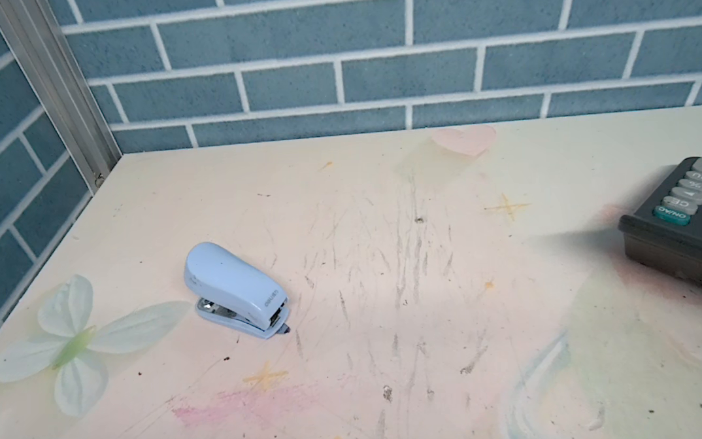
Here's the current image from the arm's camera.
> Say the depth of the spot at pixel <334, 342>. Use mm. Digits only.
228
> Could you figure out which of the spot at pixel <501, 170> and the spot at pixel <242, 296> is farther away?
spot at pixel <501, 170>
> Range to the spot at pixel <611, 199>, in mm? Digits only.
303
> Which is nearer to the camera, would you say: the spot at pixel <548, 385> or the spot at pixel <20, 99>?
spot at pixel <548, 385>
